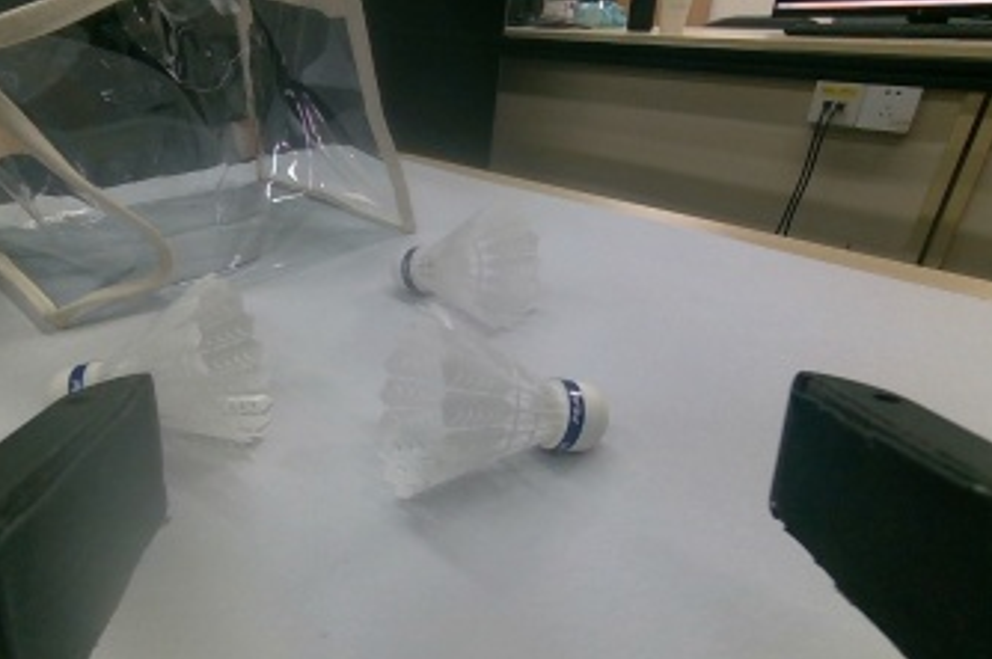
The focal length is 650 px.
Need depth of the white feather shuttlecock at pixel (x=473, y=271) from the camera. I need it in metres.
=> 0.333 m
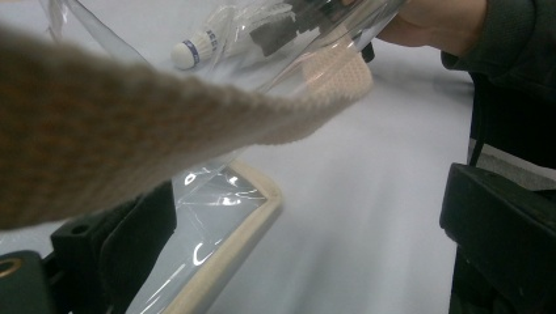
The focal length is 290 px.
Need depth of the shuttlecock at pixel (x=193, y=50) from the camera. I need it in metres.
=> 0.279 m
